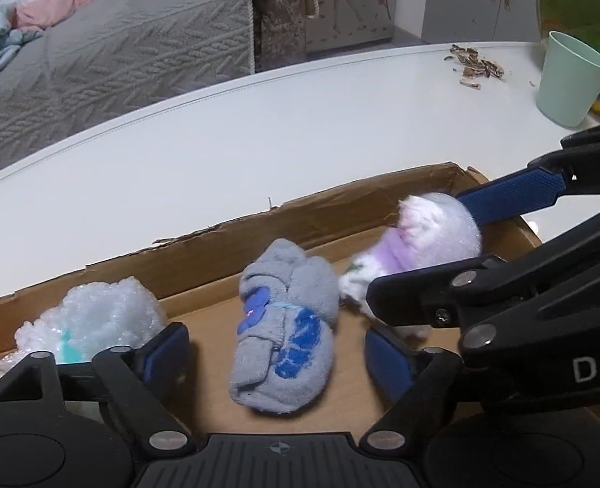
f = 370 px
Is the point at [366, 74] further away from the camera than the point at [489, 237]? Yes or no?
Yes.
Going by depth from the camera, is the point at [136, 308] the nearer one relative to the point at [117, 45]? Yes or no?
Yes.
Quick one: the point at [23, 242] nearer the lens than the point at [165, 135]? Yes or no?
Yes.
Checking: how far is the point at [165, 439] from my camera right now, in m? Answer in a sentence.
Its depth is about 0.06 m.
